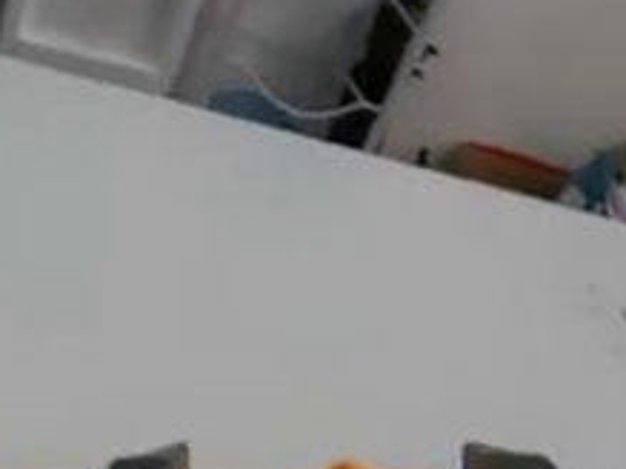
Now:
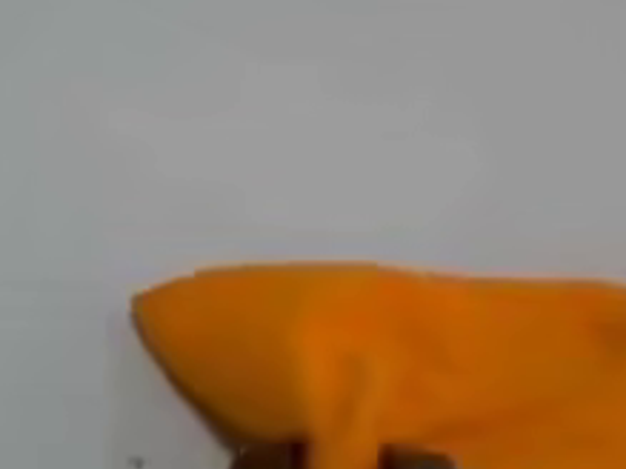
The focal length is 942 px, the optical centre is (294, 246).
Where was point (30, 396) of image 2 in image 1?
out of view
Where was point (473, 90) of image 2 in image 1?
[143, 292]
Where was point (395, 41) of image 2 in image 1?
[74, 242]
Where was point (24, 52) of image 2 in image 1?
out of view
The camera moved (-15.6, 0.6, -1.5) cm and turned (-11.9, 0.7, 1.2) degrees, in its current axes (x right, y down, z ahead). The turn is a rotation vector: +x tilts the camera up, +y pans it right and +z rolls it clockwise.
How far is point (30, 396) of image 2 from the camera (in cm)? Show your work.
In image 1: out of view, so can't triangulate
Depth ≈ 22.4 cm
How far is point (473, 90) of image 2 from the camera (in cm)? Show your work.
In image 1: (143, 292)
Lens distortion: small
Corrected for the turn = (143, 292) rotated by (11.9, -0.7, -1.2) degrees = (128, 98)
Disparity in x = 128 - 473 = -345 px
Pixels from centre = 128 - 294 = -166 px
Depth = (focal length × move right - pixels from centre × move ahead) / disparity = (942 × (-15.6) - (-166) × (-1.5)) / (-345) = (-14695.2 - 249) / (-345) = -14944.2 / (-345) = 43.3 cm
